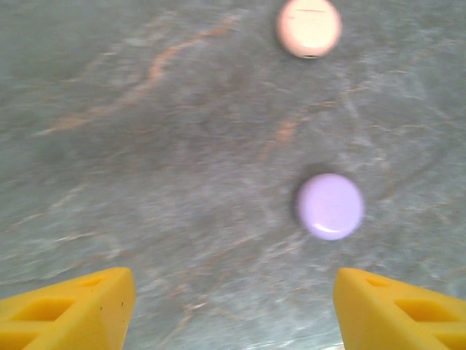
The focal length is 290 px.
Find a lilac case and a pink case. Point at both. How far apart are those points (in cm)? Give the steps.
Lilac case: pixel (330, 206), depth ≈ 20.9 cm
Pink case: pixel (309, 27), depth ≈ 22.4 cm
Difference in the image plane ≈ 14.0 cm
Depth difference = 22.4 - 20.9 = 1.5 cm
Straight-line distance = √(difference in the image plane² + depth difference²) = √(14.0² + 1.5²) = 14.1 cm
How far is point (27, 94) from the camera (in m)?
0.211
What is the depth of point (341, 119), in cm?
23.8
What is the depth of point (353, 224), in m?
0.210
